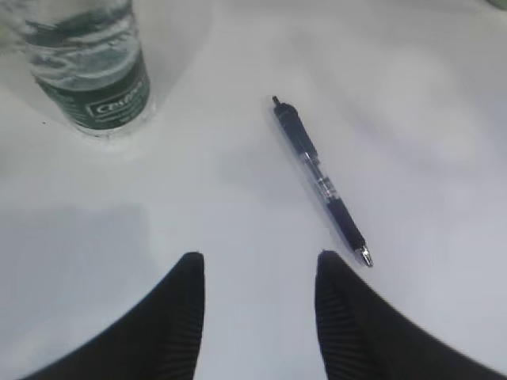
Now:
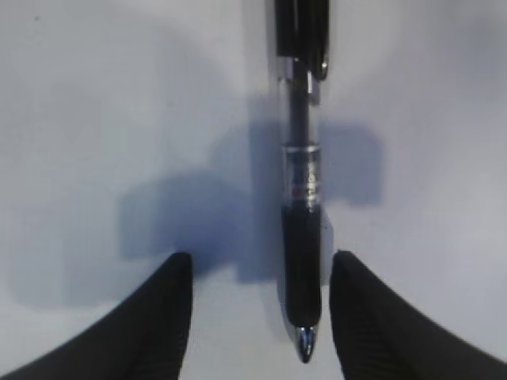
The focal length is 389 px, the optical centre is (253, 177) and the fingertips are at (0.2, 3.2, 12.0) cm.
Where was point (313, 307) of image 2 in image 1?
[359, 237]
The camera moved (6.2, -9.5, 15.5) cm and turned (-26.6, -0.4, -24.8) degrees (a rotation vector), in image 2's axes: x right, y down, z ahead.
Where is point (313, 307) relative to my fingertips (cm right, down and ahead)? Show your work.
In image 1: (359, 237)
Lens distortion: small
Corrected for the turn = (359, 237) rotated by (26.6, 0.4, 24.8) degrees = (367, 99)
Shift in y = 99 - 307 = -208 px
Pixels from centre = 99 - 177 = -78 px
Depth = (focal length · move down - pixels from centre · move ahead) / shift = (389 · (-9.5) - (-78) · 15.5) / (-208) = (-3695.5 - (-1209)) / (-208) = -2486.5 / (-208) = 12.0 cm
Right of the camera = (x - centre x) · depth / focal length = (313 - 253) · 12.0 / 389 = 1.9 cm
Down from the camera = (y - centre y) · depth / focal length = (307 - 177) · 12.0 / 389 = 4.0 cm
Offset = (right, down, depth) - fingertips = (1.9, 4.0, 12.0) - (0.2, 3.2, 12.0) = (1.7, 0.8, 0.0) cm
Would the fingertips close on that exact spot? yes
